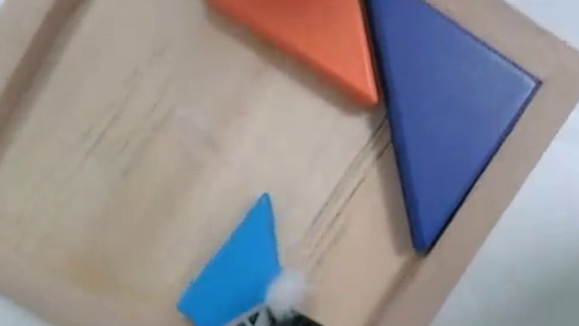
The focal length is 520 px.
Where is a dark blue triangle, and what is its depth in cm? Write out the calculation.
Pixel: (444, 102)
Opposite edges: (386, 107), (533, 76)
Apparent span = sqrt((533 - 386)**2 + (107 - 76)**2) = 150 px
Physical span ~ 3.4 cm
Distance from the camera = focal length * physical span / apparent span = 520 * 3.4 / 150 = 11.8 cm
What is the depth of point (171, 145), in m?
0.127
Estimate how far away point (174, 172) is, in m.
0.127
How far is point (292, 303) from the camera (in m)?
0.127
